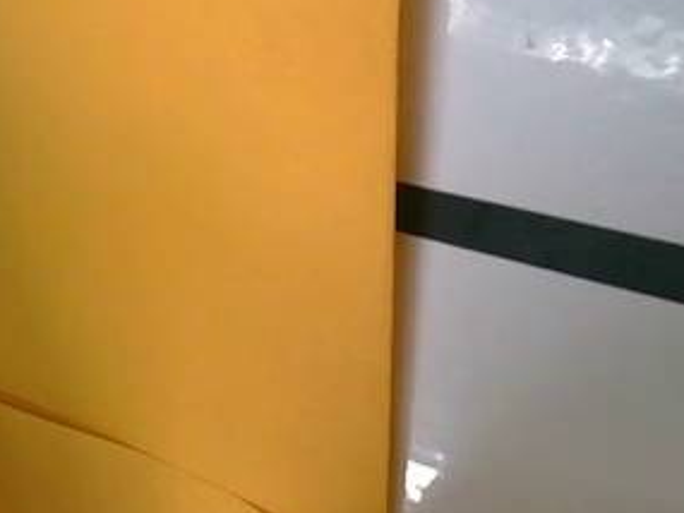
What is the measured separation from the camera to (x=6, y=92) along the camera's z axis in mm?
102

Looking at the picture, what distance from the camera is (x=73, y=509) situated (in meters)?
0.107

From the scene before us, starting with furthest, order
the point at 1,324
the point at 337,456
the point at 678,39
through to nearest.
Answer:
the point at 1,324 → the point at 337,456 → the point at 678,39

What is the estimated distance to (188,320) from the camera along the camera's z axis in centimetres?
9.2

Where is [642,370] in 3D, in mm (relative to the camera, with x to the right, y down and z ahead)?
(21, 8, 68)

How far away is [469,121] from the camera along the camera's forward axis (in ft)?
0.239

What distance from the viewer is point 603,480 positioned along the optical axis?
7.1cm

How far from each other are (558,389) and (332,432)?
0.071 feet

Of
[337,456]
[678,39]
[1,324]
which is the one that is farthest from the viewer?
[1,324]

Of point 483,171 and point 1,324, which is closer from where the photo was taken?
point 483,171

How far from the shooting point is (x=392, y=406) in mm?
81

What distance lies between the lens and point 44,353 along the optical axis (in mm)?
106

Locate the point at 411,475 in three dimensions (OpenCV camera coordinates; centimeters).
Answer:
(0.6, 1.9, 8.1)

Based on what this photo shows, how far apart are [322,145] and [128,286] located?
2.9 cm

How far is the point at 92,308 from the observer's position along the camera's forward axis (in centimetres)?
10.0

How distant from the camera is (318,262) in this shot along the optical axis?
8.2 cm

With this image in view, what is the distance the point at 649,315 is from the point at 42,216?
0.065 m

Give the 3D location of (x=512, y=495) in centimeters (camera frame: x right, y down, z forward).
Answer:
(1.4, 1.9, 7.6)

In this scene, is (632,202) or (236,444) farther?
(236,444)

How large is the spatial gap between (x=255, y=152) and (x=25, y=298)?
0.128 feet

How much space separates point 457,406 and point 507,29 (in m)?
0.029

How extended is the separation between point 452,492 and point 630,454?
0.016m

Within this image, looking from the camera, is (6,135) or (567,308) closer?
(567,308)
